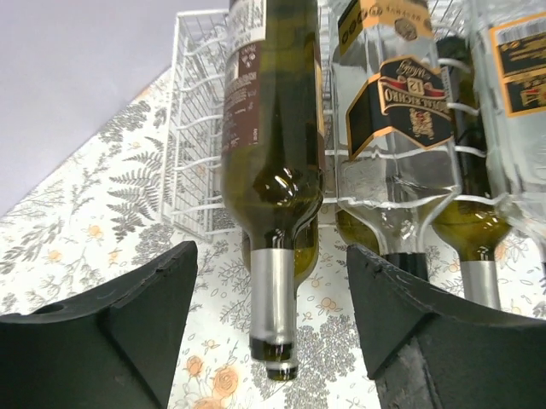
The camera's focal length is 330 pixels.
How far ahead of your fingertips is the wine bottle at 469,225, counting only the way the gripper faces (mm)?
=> Approximately 102mm
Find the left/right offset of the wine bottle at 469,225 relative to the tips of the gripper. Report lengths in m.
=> 0.179m to the right
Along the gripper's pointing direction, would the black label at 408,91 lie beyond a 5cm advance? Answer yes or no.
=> Yes
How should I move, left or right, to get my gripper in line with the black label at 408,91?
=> Right
